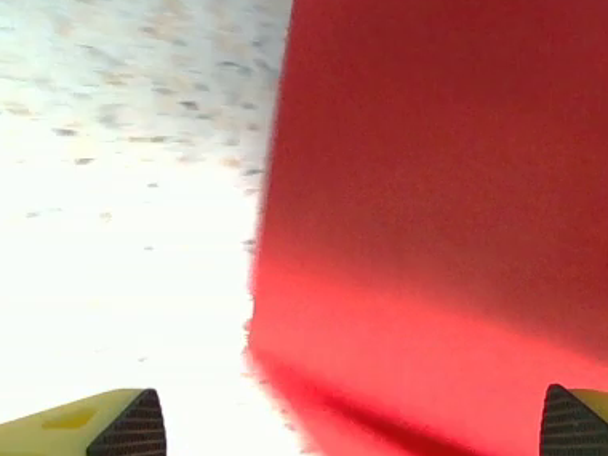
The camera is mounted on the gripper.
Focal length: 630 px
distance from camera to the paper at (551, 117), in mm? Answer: 123
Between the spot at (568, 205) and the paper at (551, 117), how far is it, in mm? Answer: 19
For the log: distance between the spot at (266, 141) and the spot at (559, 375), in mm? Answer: 85
